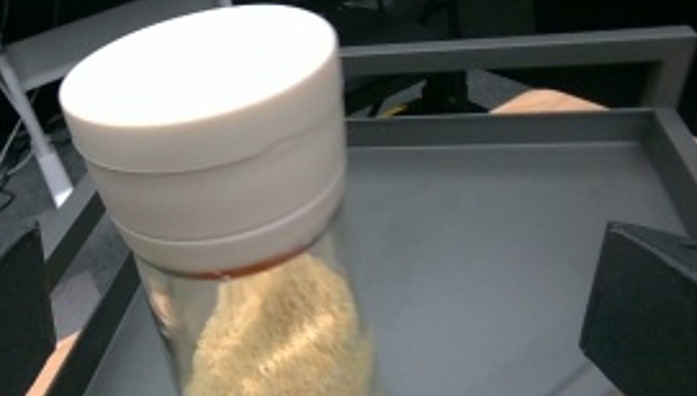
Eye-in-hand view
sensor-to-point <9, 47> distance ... 5.4 ft
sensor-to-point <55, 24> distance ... 6.1 ft
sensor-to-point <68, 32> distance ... 5.7 ft
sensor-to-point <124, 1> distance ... 6.5 ft
